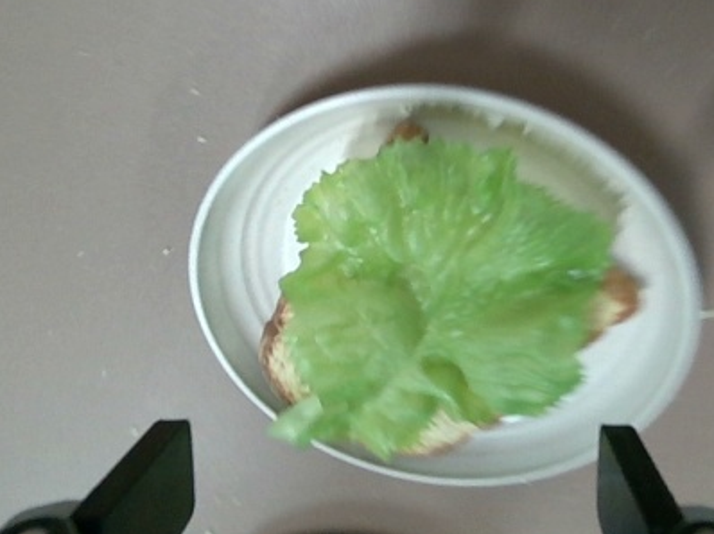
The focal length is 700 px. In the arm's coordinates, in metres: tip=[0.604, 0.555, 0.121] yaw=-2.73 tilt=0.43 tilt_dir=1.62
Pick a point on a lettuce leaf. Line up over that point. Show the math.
Lettuce leaf: at (442, 287)
Going straight down, the gripper lands at: (450, 252)
Gap right in the picture ≈ -0.003 m
Gap up in the picture ≈ -0.013 m
Picture right, in the arm's axes = (cos(yaw), sin(yaw)) = (cos(-2.73), sin(-2.73)) = (-0.916, -0.400)
Picture up, in the arm's axes = (-sin(yaw), cos(yaw)) = (0.400, -0.916)
Move = gap right * picture right + gap up * picture up = -0.003 * (-0.916, -0.400) + (-0.013) * (0.400, -0.916) = (-0.002, 0.013) m
Target = tip + move = (0.604, 0.555) + (-0.002, 0.013) = (0.602, 0.568) m
Length of the move = sqrt((-0.002)^2 + 0.013^2) = 0.013 m
Lined up before moving (within 0.02 m)? 0.013 < 0.02, so yes
